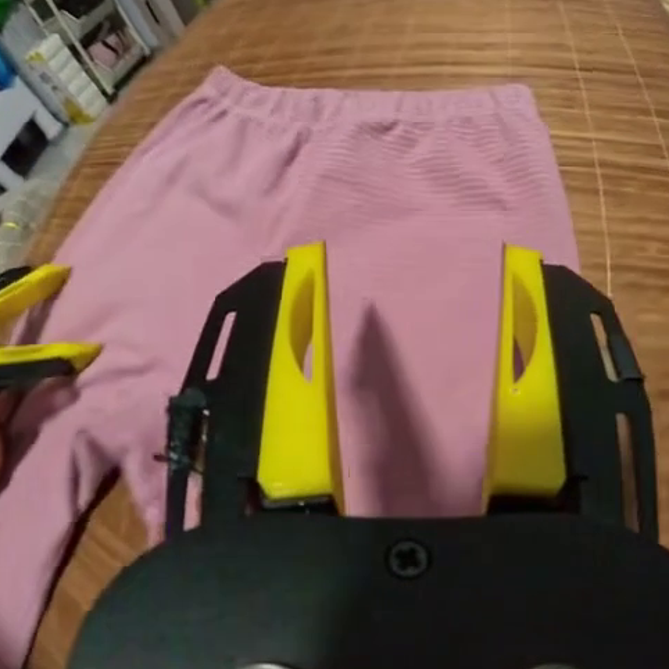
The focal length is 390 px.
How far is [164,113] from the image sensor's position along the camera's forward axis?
458 mm

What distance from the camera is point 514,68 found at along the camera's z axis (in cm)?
30.1

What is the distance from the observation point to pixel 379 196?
0.924ft

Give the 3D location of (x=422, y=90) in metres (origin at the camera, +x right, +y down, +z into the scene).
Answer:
(0.080, -0.238, 0.325)

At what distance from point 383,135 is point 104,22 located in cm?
262.5

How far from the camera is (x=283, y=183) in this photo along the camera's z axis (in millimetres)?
316

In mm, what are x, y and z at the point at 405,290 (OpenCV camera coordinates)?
(47, -28, 253)

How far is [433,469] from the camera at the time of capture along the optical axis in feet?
0.71

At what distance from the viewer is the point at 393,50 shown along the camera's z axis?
363mm

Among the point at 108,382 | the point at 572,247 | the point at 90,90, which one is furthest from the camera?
the point at 90,90

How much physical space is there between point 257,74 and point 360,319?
1.242 feet

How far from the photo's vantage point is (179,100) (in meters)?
0.46

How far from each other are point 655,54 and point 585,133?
19.1cm

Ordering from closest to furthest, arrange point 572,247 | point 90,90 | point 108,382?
point 572,247 → point 108,382 → point 90,90

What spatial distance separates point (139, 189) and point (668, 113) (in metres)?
0.55

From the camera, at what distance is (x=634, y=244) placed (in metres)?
0.21

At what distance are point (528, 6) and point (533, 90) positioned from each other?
19.8 centimetres

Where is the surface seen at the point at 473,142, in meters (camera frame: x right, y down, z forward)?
(0.110, -0.154, 0.273)

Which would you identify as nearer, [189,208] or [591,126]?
[591,126]

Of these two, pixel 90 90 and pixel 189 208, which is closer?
pixel 189 208

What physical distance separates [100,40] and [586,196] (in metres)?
2.77

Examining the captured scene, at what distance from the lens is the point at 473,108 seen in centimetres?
28.3

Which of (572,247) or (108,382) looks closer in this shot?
(572,247)
